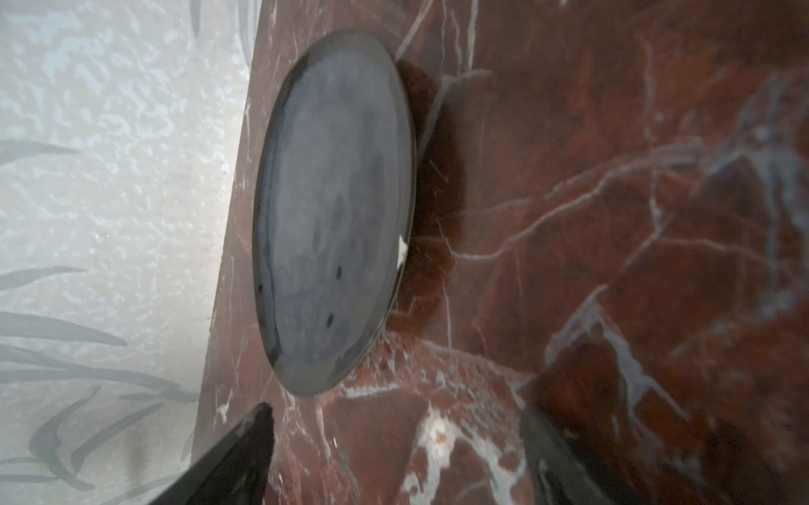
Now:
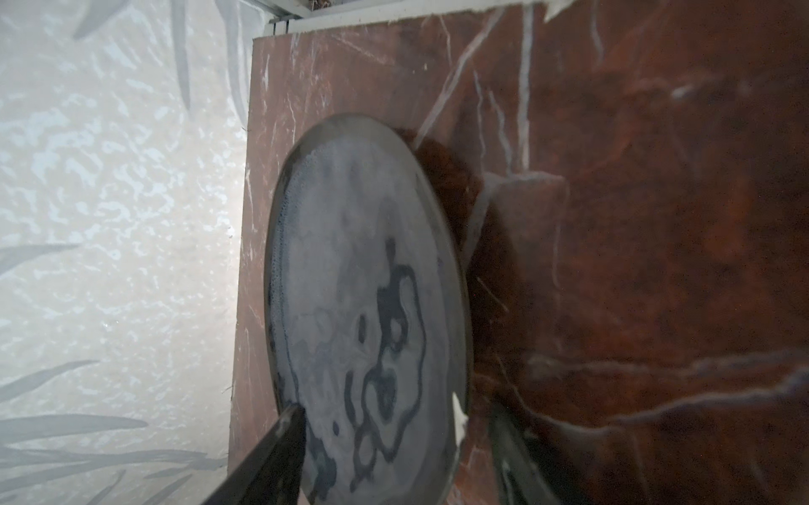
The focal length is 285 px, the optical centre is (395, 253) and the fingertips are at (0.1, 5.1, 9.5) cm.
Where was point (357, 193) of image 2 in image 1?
[344, 101]
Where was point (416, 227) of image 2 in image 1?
[387, 118]
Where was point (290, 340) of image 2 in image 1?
[273, 245]
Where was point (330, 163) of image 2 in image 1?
[324, 78]
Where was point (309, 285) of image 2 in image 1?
[295, 191]
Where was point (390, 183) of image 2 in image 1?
[371, 85]
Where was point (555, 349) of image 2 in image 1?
[475, 201]
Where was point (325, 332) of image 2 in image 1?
[306, 229]
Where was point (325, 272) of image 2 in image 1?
[311, 175]
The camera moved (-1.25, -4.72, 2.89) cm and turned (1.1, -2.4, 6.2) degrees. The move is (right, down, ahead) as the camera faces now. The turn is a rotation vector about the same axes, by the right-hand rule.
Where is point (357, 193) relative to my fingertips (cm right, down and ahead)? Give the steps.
In image 1: (344, 101)
Lens distortion: small, but non-square pixels can throw off triangulation
Estimated depth: about 12.9 cm
Right of the camera: about -1.7 cm
Down from the camera: about -2.5 cm
From the fingertips = (right, down, depth) - fingertips = (-1.7, -2.5, 12.9) - (0.1, 5.1, 9.5) = (-1.8, -7.6, 3.4) cm
Would closing now pinch that exact spot? no
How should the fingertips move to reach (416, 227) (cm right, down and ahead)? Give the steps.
In image 1: (387, 118)
Lens distortion: small
With the camera's turn undone = (387, 118) rotated by (-1.1, 2.4, -6.2) degrees = (385, 126)
Shift in y = 126 - 227 = -101 px
Pixels from centre = 126 - 253 = -127 px
Depth = (focal length * move down - pixels from centre * move ahead) / shift = (285 * (-4.72) - (-127) * 2.89) / (-101) = (-1345.2 - (-367.03)) / (-101) = -978.17 / (-101) = 9.7 cm
Right of the camera = (x - centre x) * depth / focal length = (416 - 395) * 9.7 / 285 = 0.7 cm
Down from the camera = (y - centre y) * depth / focal length = (227 - 253) * 9.7 / 285 = -0.9 cm
From the fingertips = (right, down, depth) - fingertips = (0.7, -0.9, 9.7) - (0.1, 5.1, 9.5) = (0.6, -6.0, 0.2) cm
Would closing now pinch that exact spot? no
